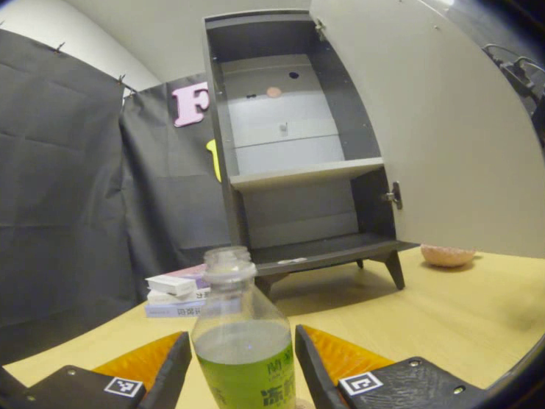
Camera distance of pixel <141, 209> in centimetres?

~104.2 centimeters

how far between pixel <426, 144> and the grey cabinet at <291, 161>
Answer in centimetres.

~49.1 centimeters

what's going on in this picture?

a gripper with orange and black fingers is positioned around a clear plastic bottle with a green label on a light wooden table, with an open grey cabinet and dark curtains behind it.

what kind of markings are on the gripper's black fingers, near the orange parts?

each one has a square black and white marker on it, like a fiducial tag.

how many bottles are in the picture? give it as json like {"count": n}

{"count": 1}

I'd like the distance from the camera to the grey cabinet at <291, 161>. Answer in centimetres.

~77.7 centimeters

